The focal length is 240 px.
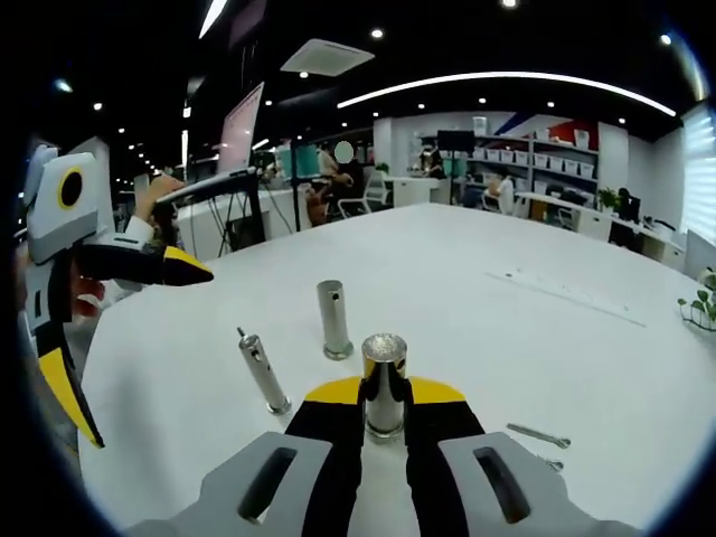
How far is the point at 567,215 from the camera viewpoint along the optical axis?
9.667 ft

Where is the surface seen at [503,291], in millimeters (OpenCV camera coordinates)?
(174, 23, 281)

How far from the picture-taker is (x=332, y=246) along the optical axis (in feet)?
1.511

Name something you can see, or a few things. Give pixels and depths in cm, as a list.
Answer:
- gripped metal pin [384,351]: 9.9 cm

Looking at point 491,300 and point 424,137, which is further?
point 424,137

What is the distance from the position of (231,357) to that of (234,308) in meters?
0.095

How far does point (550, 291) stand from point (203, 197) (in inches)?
30.52

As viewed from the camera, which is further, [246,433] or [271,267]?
[271,267]

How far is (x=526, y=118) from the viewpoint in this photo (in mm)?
3505

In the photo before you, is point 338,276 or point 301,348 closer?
point 301,348

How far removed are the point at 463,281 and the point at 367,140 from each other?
6.650 metres

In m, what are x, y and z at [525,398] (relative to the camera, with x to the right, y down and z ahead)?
(0.114, 0.093, 0.132)

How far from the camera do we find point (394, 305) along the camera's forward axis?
26.3cm

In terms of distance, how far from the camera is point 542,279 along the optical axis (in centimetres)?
30.7

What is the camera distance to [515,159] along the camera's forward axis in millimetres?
3896

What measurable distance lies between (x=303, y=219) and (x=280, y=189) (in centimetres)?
36.3

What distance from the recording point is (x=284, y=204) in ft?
6.061

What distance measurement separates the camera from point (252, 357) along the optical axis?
0.112 m
